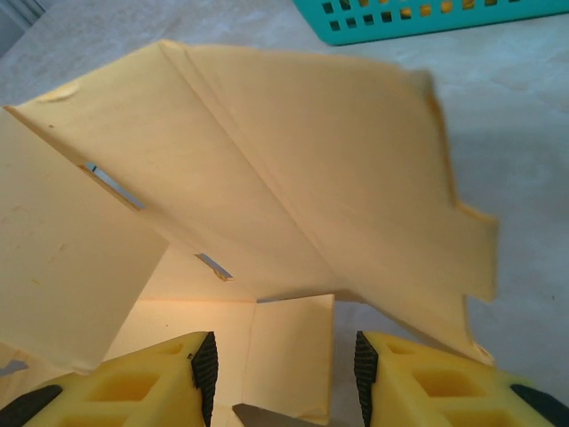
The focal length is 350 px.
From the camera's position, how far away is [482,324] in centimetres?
12.3

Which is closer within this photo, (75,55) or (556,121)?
(556,121)

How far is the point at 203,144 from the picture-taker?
0.07 meters

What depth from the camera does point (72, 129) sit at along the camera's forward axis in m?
0.07

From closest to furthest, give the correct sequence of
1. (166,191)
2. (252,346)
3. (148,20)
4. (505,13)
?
(166,191) < (252,346) < (505,13) < (148,20)

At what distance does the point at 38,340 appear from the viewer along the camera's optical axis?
62mm

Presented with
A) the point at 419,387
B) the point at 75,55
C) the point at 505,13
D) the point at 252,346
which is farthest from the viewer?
the point at 75,55

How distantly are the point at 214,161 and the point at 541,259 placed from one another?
0.12 metres

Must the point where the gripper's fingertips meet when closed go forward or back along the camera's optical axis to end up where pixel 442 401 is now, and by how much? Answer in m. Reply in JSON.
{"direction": "back", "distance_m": 0.035}

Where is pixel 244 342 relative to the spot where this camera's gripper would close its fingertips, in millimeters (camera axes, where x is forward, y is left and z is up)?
(47, 17, -15)

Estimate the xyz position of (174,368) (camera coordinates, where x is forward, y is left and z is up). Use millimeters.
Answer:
(69, 22, -30)

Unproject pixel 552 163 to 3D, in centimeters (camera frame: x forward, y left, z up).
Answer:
(14.3, -11.1, 2.2)

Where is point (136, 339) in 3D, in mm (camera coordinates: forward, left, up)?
(162, 69, -57)

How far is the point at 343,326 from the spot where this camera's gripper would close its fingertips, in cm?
5.3

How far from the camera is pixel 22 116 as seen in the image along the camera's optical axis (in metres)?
0.07

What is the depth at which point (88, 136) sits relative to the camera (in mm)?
72

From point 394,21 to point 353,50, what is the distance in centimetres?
3.2

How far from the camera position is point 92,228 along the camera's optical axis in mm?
73

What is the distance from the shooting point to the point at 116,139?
71mm

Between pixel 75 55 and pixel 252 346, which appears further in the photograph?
pixel 75 55

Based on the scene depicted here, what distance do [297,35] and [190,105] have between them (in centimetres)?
23.7

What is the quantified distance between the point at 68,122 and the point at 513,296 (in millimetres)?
144

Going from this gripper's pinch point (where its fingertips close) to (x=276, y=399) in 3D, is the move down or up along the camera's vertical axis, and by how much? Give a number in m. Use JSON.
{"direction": "down", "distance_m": 0.031}

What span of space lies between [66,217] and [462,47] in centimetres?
21.4

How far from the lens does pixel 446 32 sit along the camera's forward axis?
20.6 centimetres

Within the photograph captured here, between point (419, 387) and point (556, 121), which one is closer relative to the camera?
point (419, 387)
